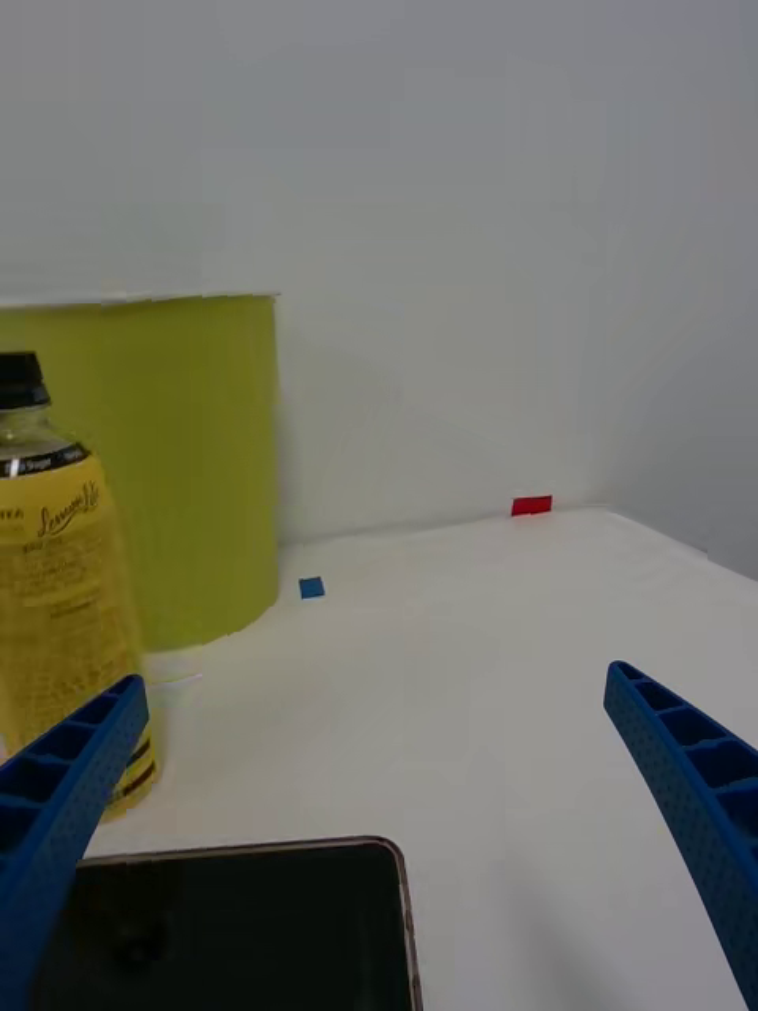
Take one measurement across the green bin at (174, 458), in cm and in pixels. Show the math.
Actual size ≈ 22.6 cm
Edge pixels: (136, 301), (155, 650)
Apparent size = √((155 − 136)² + (650 − 301)²) = 350 px
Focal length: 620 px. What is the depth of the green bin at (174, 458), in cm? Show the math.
Depth = focal length × actual size ÷ apparent size = 620 × 22.6 ÷ 350 = 40.0 cm
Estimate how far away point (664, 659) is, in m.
0.382
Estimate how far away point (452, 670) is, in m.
0.383
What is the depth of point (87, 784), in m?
0.110
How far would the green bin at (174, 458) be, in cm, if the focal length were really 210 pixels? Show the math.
Depth = focal length × actual size ÷ apparent size = 210 × 22.6 ÷ 350 = 13.6 cm
